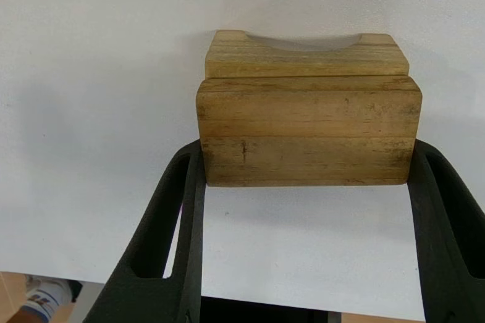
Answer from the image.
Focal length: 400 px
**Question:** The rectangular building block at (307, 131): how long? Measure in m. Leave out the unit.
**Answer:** 0.067

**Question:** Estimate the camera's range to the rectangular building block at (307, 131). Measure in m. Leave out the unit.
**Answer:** 0.124

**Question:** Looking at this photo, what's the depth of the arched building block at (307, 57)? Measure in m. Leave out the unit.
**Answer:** 0.127

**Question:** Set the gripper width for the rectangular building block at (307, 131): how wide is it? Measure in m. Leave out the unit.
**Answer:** 0.035

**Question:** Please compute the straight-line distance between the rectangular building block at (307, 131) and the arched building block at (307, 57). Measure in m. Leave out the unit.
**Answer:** 0.024

